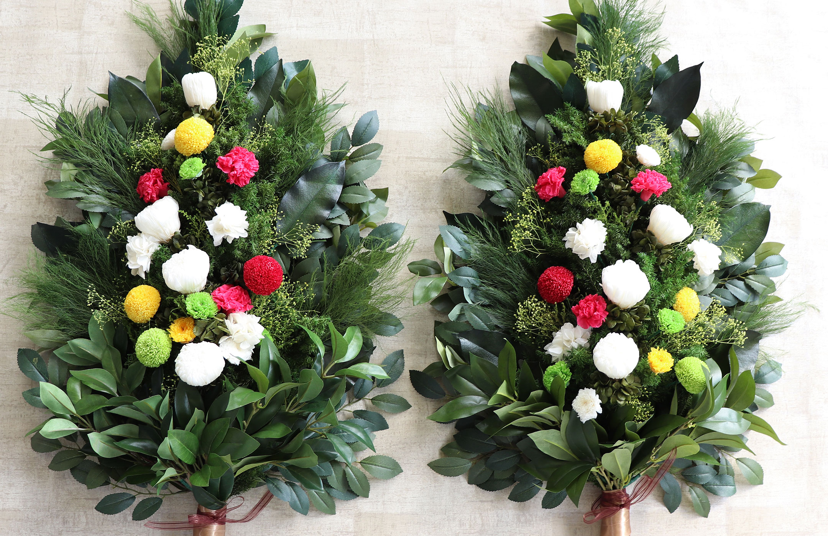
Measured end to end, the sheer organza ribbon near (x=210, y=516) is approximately 157 mm.
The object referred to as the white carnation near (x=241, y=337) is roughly 59 mm long.
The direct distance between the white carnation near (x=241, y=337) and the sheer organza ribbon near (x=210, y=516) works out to 236 mm.
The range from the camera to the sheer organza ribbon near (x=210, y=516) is 800 mm.
